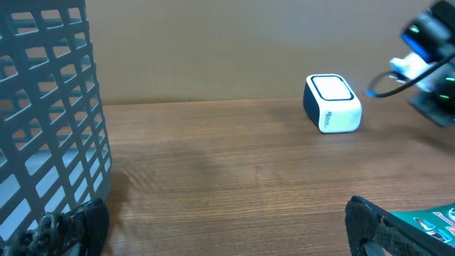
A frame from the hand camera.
Does reaching the small white box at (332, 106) mean moving the hand left or right?
A) right
B) left
A
Project the fingertip-to-small white box vector onto the approach axis: how long is it?
A) 228 millimeters
B) 351 millimeters
C) 539 millimeters
B
